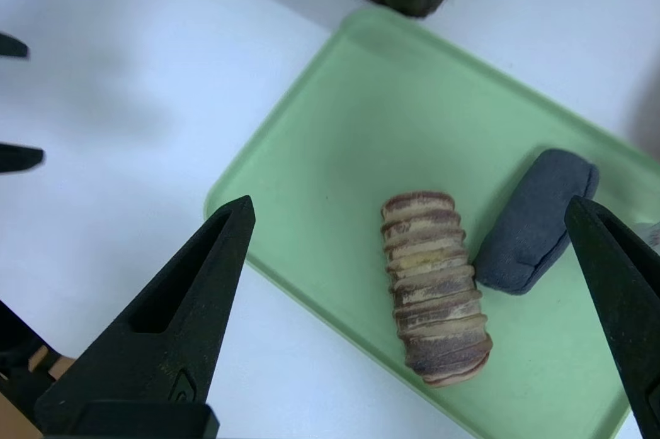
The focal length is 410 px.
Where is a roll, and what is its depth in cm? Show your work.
Position in the image: (432, 294)
Edge pixels: (410, 192), (455, 383)
Apparent span = sqrt((455 - 410)^2 + (383 - 192)^2) = 196 px
Actual span: about 14.7 cm
Distance = focal length * actual span / apparent span = 410 * 14.7 / 196 = 30.8 cm
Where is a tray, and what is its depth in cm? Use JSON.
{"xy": [357, 123], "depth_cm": 37.8}
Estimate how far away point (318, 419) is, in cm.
33.3
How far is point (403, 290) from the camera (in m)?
0.31
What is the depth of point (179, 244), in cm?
37.5
